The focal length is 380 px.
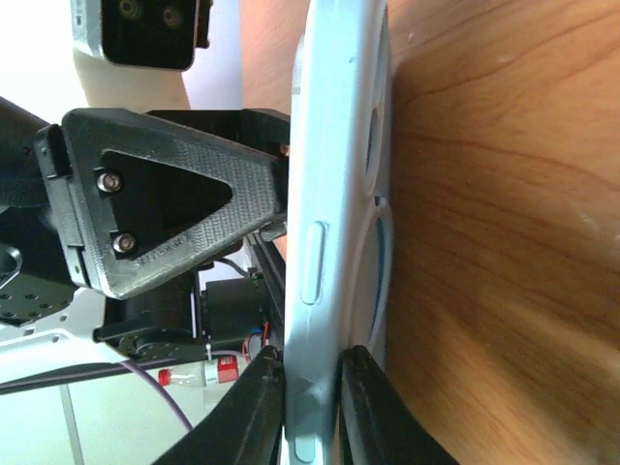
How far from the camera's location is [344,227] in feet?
0.247

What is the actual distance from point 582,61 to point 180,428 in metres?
1.073

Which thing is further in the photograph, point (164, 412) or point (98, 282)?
point (164, 412)

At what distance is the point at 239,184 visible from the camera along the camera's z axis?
10.4 cm

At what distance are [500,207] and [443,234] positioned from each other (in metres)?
0.024

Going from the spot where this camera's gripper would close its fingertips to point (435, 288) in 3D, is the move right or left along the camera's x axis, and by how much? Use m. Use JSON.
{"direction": "right", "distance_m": 0.038}

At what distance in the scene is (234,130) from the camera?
0.610 ft

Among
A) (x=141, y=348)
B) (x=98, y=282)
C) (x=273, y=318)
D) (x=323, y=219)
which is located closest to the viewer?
(x=323, y=219)

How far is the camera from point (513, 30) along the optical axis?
8.2 centimetres

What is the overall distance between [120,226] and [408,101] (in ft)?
0.342

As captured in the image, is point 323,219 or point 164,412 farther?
point 164,412

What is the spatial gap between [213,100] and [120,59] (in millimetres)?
488

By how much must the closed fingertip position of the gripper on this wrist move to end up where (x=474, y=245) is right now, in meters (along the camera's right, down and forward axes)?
(0.042, -0.029, 0.004)

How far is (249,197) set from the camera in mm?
104

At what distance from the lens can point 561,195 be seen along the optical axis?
0.243 feet

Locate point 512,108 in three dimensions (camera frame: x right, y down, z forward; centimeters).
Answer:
(4.5, -2.7, 8.4)

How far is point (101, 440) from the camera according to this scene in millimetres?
883

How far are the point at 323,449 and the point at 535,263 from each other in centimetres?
6.3

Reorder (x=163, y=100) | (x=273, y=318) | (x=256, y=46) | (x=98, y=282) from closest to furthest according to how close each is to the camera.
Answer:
(x=98, y=282), (x=163, y=100), (x=273, y=318), (x=256, y=46)

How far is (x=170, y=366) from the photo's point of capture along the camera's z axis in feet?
2.419

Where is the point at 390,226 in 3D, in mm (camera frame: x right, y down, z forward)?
(28, -2, 129)

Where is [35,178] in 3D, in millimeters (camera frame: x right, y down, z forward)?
(-136, -26, 185)

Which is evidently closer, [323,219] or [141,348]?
[323,219]

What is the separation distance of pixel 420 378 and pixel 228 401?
0.087 meters

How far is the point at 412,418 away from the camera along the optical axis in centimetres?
6.0

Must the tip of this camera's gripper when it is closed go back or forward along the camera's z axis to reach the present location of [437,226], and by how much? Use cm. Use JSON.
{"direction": "forward", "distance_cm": 1.9}

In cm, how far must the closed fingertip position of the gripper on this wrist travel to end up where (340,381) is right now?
1.3
